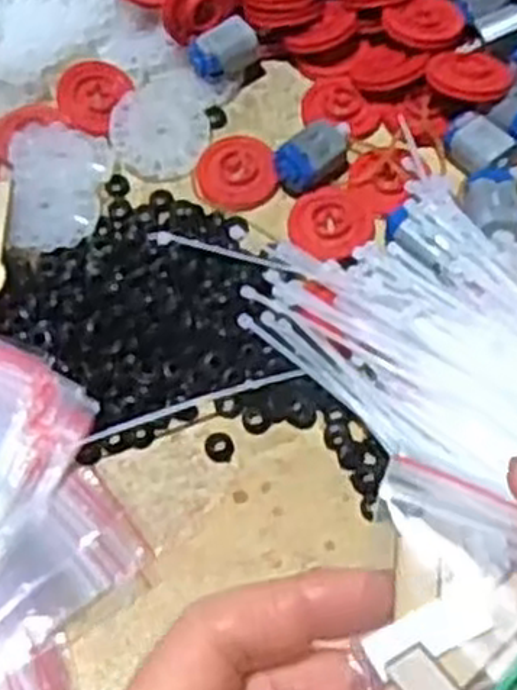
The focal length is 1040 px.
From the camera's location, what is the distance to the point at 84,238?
0.396m

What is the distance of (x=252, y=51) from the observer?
0.431 m

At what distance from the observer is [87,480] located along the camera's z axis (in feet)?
1.164

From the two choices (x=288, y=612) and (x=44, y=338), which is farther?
(x=44, y=338)

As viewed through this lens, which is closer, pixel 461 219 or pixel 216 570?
pixel 216 570

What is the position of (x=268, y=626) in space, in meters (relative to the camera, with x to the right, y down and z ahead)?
(0.002, 0.064, 0.234)

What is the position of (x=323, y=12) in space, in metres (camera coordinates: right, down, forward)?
(0.027, -0.138, 0.439)

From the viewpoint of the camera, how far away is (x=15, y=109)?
0.430m

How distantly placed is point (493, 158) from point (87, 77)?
16.4 cm

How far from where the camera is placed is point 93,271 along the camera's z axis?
1.255 ft

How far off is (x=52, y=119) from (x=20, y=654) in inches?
8.42

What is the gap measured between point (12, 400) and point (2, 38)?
17.0 cm

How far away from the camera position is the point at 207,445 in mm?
358

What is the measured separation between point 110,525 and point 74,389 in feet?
0.158

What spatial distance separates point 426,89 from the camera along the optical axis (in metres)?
0.420

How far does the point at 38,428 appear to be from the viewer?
1.146ft

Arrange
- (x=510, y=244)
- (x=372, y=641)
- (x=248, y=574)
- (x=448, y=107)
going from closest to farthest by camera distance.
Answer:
(x=372, y=641) < (x=248, y=574) < (x=510, y=244) < (x=448, y=107)

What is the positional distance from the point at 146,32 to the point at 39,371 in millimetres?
164

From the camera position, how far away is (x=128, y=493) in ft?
1.158

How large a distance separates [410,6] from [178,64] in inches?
3.82

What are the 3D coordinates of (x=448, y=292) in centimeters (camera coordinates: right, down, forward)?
(6.6, -1.8, 36.7)

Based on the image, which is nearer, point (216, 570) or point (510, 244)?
point (216, 570)

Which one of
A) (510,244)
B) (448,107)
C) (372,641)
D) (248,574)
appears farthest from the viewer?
(448,107)
